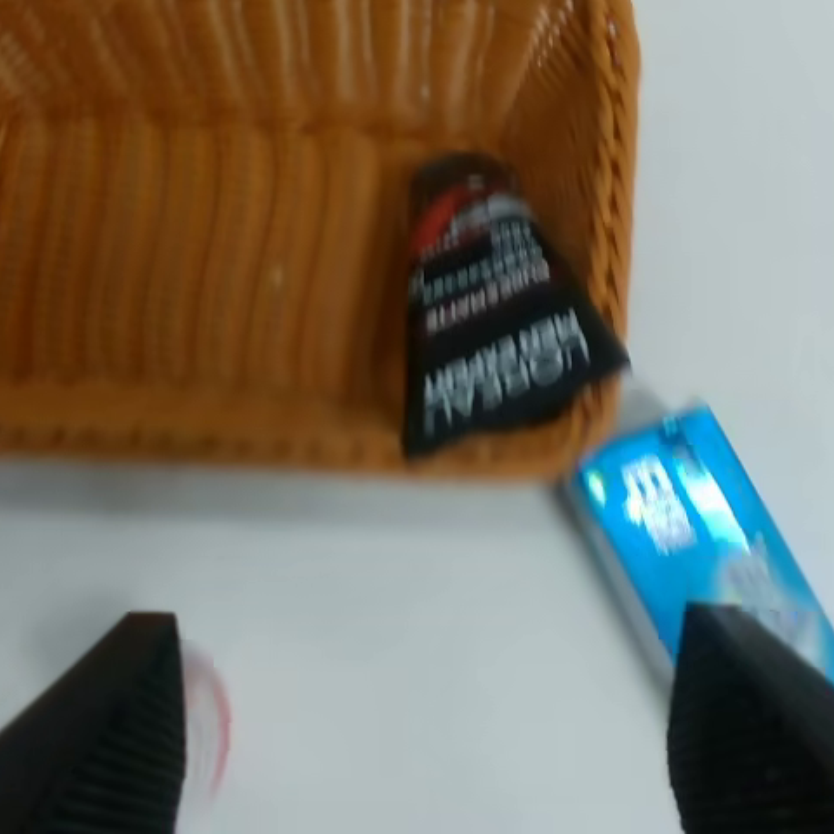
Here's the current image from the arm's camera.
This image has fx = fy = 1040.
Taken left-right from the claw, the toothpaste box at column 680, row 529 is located 9.3 cm right.
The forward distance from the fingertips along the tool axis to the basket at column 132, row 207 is 34.5 cm.
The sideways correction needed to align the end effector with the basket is 11.8 cm left.
